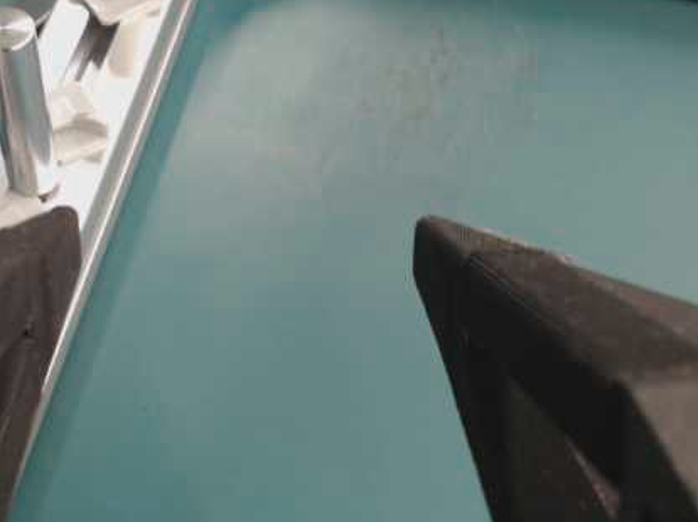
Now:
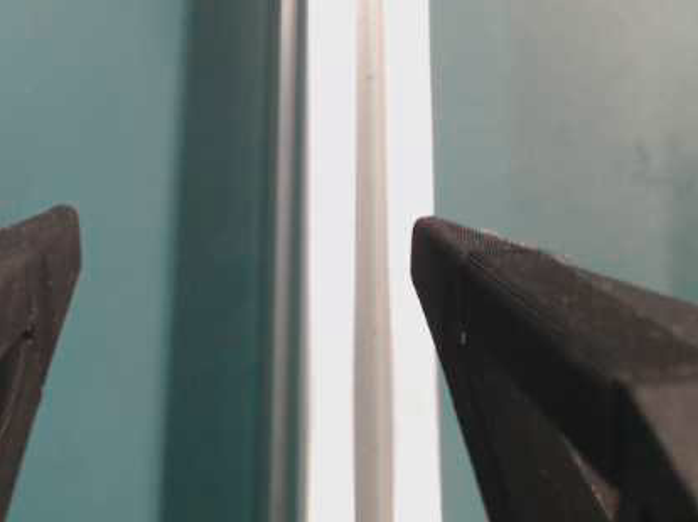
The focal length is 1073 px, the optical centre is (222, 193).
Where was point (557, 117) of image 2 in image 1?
out of view
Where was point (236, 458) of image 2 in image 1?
out of view
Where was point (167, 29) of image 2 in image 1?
out of view
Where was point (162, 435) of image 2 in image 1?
out of view
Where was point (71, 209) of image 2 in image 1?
moved
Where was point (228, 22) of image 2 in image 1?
out of view
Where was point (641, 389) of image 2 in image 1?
on the gripper
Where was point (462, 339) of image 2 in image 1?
on the gripper
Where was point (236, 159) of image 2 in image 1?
out of view
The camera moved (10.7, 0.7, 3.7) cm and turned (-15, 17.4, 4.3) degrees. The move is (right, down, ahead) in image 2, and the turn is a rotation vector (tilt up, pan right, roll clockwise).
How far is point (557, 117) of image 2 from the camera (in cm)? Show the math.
In image 1: out of view, so can't triangulate
Depth by eye ~ 28.8 cm
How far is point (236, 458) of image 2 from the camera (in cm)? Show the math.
In image 1: out of view, so can't triangulate
Depth by eye ~ 23.4 cm
